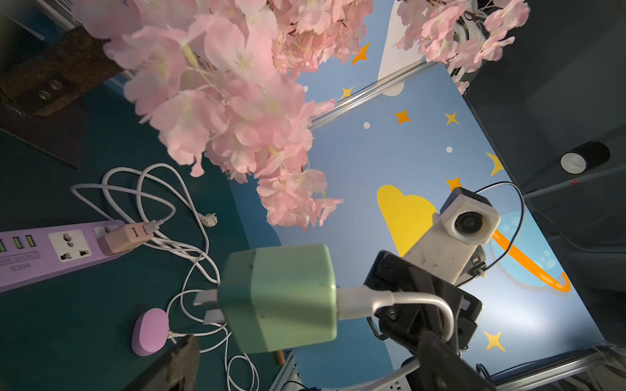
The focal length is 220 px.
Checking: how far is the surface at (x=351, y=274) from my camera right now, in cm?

~78.0 centimetres.

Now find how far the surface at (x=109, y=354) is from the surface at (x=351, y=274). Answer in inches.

~25.5 inches.

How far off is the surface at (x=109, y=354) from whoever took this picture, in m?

~0.275 metres.

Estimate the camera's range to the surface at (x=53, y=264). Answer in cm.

~23.4 centimetres.

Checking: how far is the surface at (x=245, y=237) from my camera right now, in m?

~0.793 metres.

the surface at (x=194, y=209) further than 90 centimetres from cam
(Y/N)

N.

